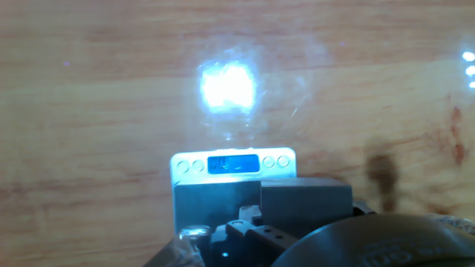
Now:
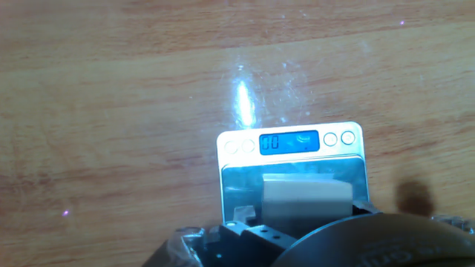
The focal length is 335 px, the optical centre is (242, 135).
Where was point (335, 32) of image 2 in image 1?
[278, 67]
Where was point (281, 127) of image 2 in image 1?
[227, 150]
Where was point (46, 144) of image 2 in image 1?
[19, 158]
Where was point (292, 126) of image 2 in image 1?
[236, 150]
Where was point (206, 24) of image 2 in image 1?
[165, 54]
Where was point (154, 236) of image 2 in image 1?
[115, 239]
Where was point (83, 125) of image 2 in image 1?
[52, 142]
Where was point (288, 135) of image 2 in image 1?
[232, 158]
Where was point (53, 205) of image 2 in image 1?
[26, 211]
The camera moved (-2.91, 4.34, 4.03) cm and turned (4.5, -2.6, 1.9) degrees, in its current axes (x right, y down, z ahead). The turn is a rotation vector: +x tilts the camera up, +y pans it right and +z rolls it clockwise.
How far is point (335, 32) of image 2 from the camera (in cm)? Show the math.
Match in image 1: (278, 67)
Lens distortion: small
Without the rotation = (278, 67) rotated by (-4.5, 2.6, -1.9) degrees = (291, 92)
Disparity in y = 92 − 32 = 60 px
Pixels from centre = 92 − 135 = -43 px
Depth = (focal length × move down − pixels from centre × move ahead) / disparity = (335 × 4.34 − (-43) × 4.03) / 60 = (1453.9 − (-173.29)) / 60 = 1627.19 / 60 = 27.1 cm
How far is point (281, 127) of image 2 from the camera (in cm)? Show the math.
Match in image 1: (227, 150)
Lens distortion: small
Without the rotation = (227, 150) rotated by (-4.5, 2.6, -1.9) degrees = (243, 177)
Disparity in y = 177 − 127 = 50 px
Pixels from centre = 177 − 135 = 42 px
Depth = (focal length × move down − pixels from centre × move ahead) / disparity = (335 × 4.34 − 42 × 4.03) / 50 = (1453.9 − 169.26) / 50 = 1284.64 / 50 = 25.7 cm
